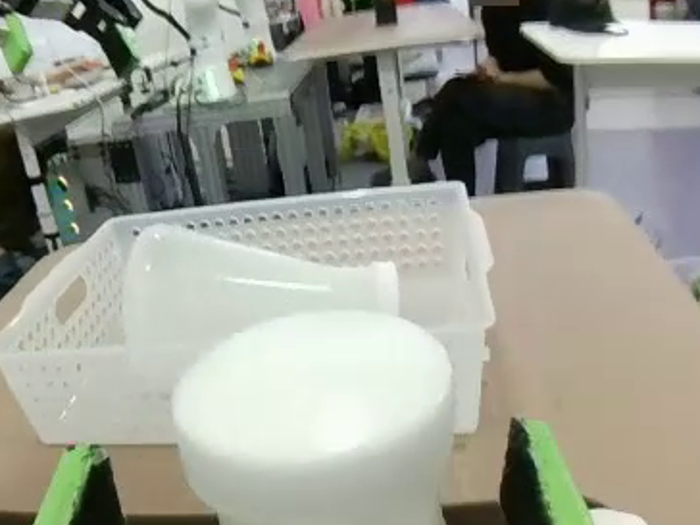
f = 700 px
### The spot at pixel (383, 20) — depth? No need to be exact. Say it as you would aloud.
Two hundred twenty-six centimetres

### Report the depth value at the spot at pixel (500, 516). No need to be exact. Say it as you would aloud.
Twenty-eight centimetres

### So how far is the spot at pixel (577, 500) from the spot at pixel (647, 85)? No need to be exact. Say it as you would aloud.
One hundred fifty-six centimetres

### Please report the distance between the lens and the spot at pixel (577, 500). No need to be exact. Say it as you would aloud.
Eleven centimetres

